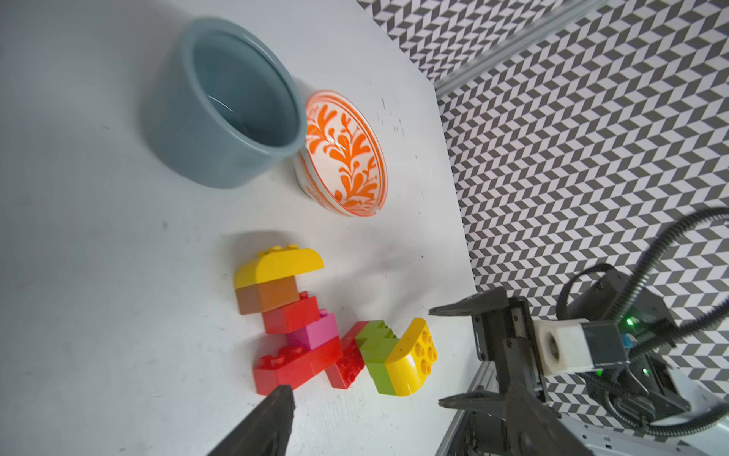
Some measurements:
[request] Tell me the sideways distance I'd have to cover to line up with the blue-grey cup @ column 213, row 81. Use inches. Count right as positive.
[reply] -4.6
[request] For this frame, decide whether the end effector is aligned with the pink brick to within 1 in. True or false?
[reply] False.
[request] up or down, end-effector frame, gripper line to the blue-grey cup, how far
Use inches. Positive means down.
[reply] -4.1
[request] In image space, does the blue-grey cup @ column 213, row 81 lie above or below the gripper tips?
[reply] Above.
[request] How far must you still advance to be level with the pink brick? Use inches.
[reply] 4.1
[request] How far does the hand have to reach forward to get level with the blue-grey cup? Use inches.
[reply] 5.5
